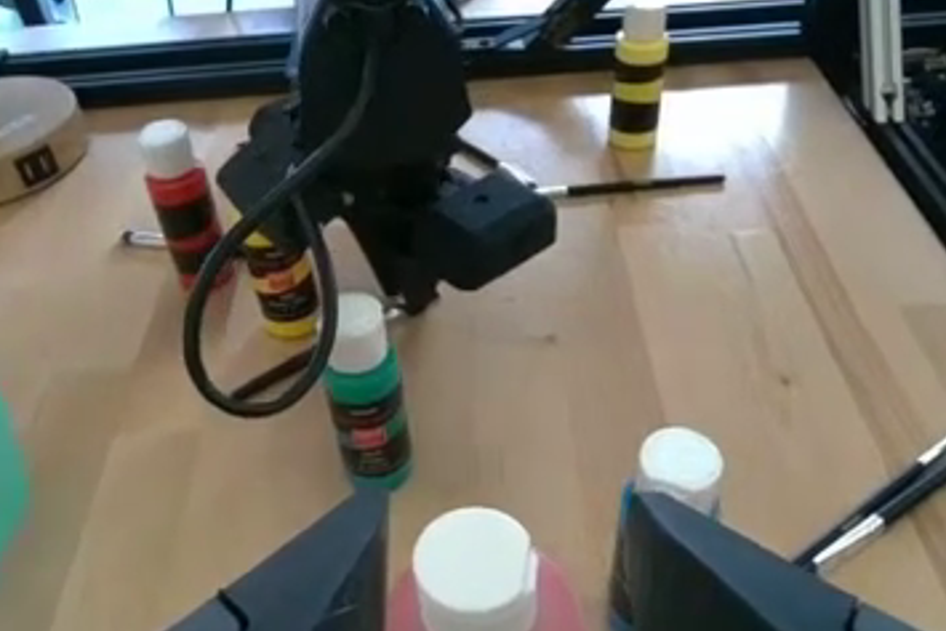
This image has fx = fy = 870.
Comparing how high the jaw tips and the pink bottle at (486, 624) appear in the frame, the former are higher.
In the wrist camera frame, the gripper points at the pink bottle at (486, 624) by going down.
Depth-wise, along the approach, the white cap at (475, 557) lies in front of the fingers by 6.8 centimetres.
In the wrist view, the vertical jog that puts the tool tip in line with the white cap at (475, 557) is 4.6 centimetres down.
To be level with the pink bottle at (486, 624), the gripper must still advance 5.9 centimetres.
